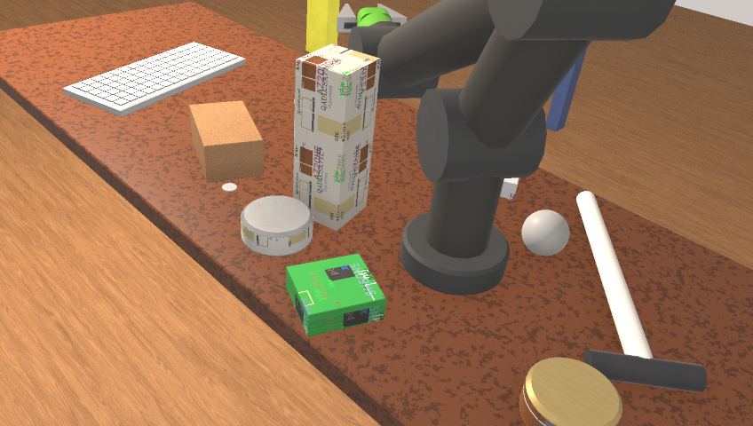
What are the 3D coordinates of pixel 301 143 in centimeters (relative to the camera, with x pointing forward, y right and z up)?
(73.7, -8.9, 8.3)

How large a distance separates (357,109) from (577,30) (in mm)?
309

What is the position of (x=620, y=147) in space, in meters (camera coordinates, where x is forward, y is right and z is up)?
(2.524, 0.992, 0.266)

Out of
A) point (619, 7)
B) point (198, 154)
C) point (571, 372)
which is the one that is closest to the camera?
point (619, 7)

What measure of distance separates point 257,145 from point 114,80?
1.216ft

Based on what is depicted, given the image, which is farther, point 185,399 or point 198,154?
point 185,399

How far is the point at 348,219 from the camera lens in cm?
79.1

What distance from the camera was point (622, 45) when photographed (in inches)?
144.02

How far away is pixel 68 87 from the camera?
1.009 metres

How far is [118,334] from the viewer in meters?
1.455

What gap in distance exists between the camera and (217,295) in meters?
1.595

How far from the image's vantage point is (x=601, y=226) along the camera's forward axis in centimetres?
79.2

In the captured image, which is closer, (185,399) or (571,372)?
(571,372)

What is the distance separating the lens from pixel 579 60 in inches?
95.78

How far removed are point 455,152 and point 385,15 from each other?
1.379 ft

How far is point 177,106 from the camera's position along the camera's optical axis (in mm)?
1021

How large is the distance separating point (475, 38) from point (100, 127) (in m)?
0.632
